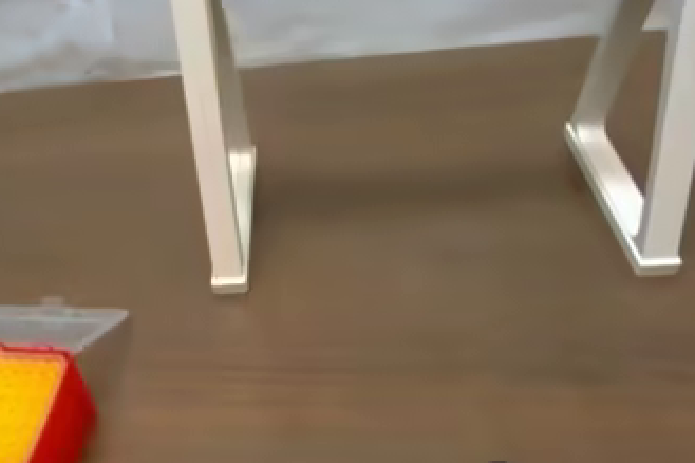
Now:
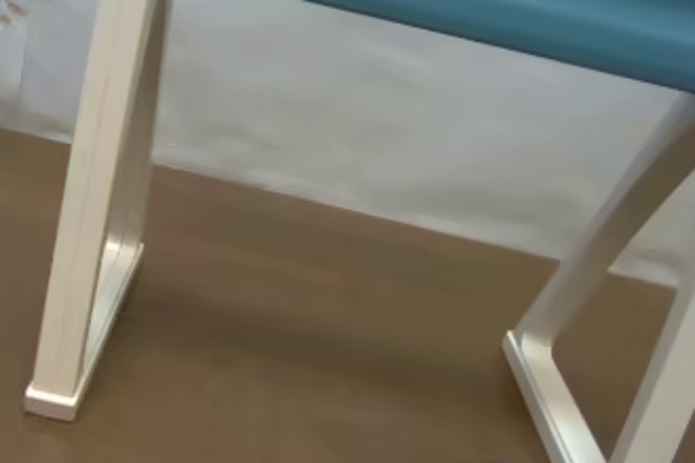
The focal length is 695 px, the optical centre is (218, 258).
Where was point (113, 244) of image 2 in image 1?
[233, 157]
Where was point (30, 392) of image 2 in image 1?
[213, 282]
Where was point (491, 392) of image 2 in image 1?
[557, 178]
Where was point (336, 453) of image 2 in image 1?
[436, 261]
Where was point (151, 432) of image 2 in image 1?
[301, 284]
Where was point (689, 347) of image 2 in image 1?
[677, 115]
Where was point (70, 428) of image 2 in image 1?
[247, 297]
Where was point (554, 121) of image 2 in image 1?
out of view
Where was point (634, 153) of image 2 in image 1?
out of view
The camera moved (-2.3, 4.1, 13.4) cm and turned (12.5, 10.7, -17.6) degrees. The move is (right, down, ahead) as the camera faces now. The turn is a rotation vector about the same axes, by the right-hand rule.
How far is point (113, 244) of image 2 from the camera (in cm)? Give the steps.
Match in image 1: (233, 157)
Lens distortion: small
With the camera's turn undone = (233, 157) rotated by (-12.5, -10.7, 17.6) degrees = (111, 296)
Disparity in y = 296 - 244 = 52 px
Pixels from centre = 296 - 258 = 38 px
Depth = (focal length · move down - pixels from centre · move ahead) / disparity = (695 · 4.1 - 38 · 13.4) / 52 = (2849.5 - 509.2) / 52 = 2340.3 / 52 = 45.0 cm
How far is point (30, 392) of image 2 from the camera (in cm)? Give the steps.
Match in image 1: (213, 282)
Lens distortion: small
With the camera's turn undone = (213, 282) rotated by (-12.5, -10.7, 17.6) degrees = (49, 414)
Disparity in y = 414 - 392 = 22 px
Pixels from centre = 414 - 258 = 156 px
Depth = (focal length · move down - pixels from centre · move ahead) / disparity = (695 · 4.1 - 156 · 13.4) / 22 = (2849.5 - 2090.4) / 22 = 759.1 / 22 = 34.5 cm
